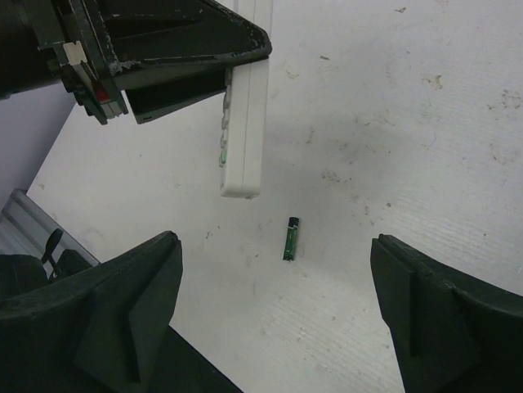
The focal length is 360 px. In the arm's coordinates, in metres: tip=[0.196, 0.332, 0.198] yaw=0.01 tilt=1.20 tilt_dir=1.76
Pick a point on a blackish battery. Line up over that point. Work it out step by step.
Blackish battery: at (291, 237)
Where the gripper would land: (372, 272)
Gap right in the picture ≈ -0.077 m
Gap up in the picture ≈ 0.036 m
Picture right, in the arm's axes = (cos(yaw), sin(yaw)) = (cos(0.01), sin(0.01)) = (1.000, 0.010)
Picture up, in the arm's axes = (-sin(yaw), cos(yaw)) = (-0.010, 1.000)
Move = gap right × picture right + gap up × picture up = -0.077 × (1.000, 0.010) + 0.036 × (-0.010, 1.000) = (-0.077, 0.035) m
Target = tip + move = (0.196, 0.332) + (-0.077, 0.035) = (0.119, 0.367) m
Length of the move = √((-0.077)² + 0.035²) = 0.085 m
Lined up before the move (within 0.02 m)? 0.085 ≥ 0.02, so no
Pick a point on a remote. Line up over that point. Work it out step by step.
Remote: at (246, 123)
Where the gripper would land: (372, 272)
Gap right in the picture ≈ -0.022 m
Gap up in the picture ≈ 0.063 m
Picture right, in the arm's axes = (cos(yaw), sin(yaw)) = (cos(0.01), sin(0.01)) = (1.000, 0.010)
Picture up, in the arm's axes = (-sin(yaw), cos(yaw)) = (-0.010, 1.000)
Move = gap right × picture right + gap up × picture up = -0.022 × (1.000, 0.010) + 0.063 × (-0.010, 1.000) = (-0.023, 0.063) m
Target = tip + move = (0.196, 0.332) + (-0.023, 0.063) = (0.173, 0.395) m
Length of the move = √((-0.023)² + 0.063²) = 0.067 m
Lined up before the move (within 0.02 m)? 0.067 ≥ 0.02, so no
